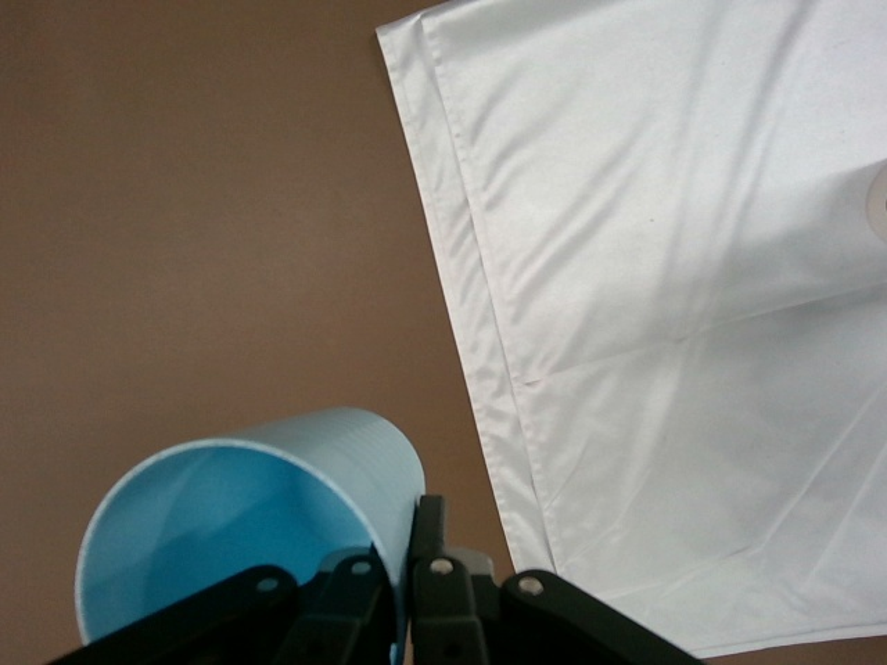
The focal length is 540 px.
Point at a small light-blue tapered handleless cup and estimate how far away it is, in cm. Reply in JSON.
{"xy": [257, 520], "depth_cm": 18.7}
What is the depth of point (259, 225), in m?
0.518
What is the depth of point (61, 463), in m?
0.579
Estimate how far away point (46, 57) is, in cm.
50.1
